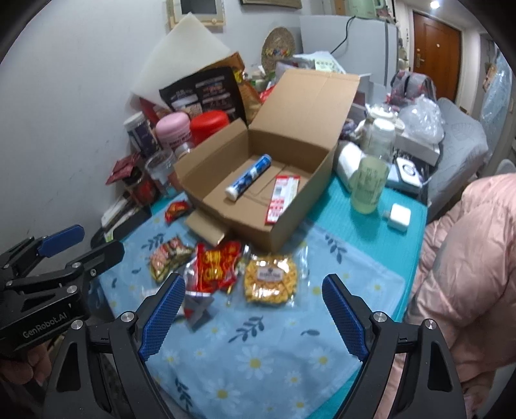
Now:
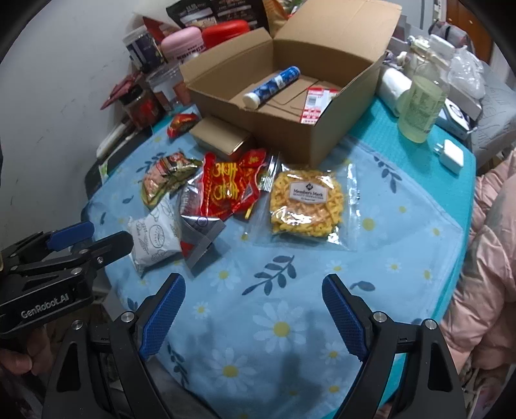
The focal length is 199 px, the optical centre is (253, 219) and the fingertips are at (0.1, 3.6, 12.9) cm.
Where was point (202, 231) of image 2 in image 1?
[199, 302]
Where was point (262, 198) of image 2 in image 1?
[238, 279]
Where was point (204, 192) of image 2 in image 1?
[198, 273]
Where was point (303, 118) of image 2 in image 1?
[270, 209]
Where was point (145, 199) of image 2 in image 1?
[153, 274]
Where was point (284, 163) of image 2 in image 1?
[253, 252]
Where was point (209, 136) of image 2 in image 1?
[199, 228]
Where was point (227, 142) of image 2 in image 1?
[212, 235]
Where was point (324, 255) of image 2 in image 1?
[283, 315]
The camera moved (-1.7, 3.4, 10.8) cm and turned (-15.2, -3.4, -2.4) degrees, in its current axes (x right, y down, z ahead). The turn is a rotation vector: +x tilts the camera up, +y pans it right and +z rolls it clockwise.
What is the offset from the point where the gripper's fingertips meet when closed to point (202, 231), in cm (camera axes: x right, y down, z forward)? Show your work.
Same point in image 1: (199, 302)
Lens distortion: too large to triangulate
Depth ≈ 20.0 cm
Right of the camera ≈ -5.3 cm
Down from the camera ≈ 1.3 cm
From the fingertips = (right, down, depth) − fingertips = (-5.3, 1.3, 20.0) − (0.1, 3.6, 12.9) = (-5.4, -2.3, 7.1) cm
Would closing now pinch that exact spot? no
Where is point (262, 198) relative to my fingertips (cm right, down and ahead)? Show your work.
Same point in image 1: (238, 279)
Lens distortion: too large to triangulate
Depth ≈ 23.0 cm
Right of the camera = (x − centre x) × depth ÷ focal length = (262 − 253) × 23.0 ÷ 199 = 1.0 cm
Down from the camera = (y − centre y) × depth ÷ focal length = (198 − 219) × 23.0 ÷ 199 = -2.4 cm
From the fingertips = (right, down, depth) − fingertips = (1.0, -2.4, 23.0) − (0.1, 3.6, 12.9) = (0.9, -6.0, 10.1) cm
Would closing now pinch that exact spot? no
